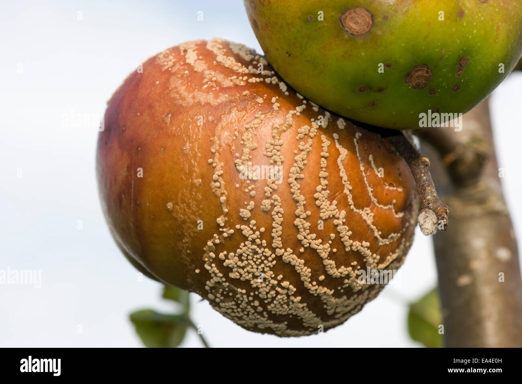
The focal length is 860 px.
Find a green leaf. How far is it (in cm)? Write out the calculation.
Position in the image: (426, 320)
Opposite edges: (426, 293), (426, 346)
Apparent size = 346 - 293 = 53 px
Physical size: about 2.2 cm
Depth = focal length * physical size / apparent size = 860 * 2.2 / 53 = 35.7 cm
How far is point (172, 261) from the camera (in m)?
0.20
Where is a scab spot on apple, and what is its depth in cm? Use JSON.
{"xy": [356, 21], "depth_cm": 17.8}
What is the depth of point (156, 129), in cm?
19.7
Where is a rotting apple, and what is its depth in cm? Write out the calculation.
Position in the image: (250, 190)
Opposite edges: (109, 102), (389, 277)
Apparent size = sqrt((389 - 109)^2 + (277 - 102)^2) = 330 px
Physical size: about 7.6 cm
Depth = focal length * physical size / apparent size = 860 * 7.6 / 330 = 19.8 cm
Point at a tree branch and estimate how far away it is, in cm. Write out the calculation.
Position in the image: (423, 186)
Opposite edges: (400, 132), (442, 230)
Apparent size = sqrt((442 - 400)^2 + (230 - 132)^2) = 107 px
Physical size: about 2.4 cm
Depth = focal length * physical size / apparent size = 860 * 2.4 / 107 = 19.3 cm
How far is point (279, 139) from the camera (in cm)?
19.2
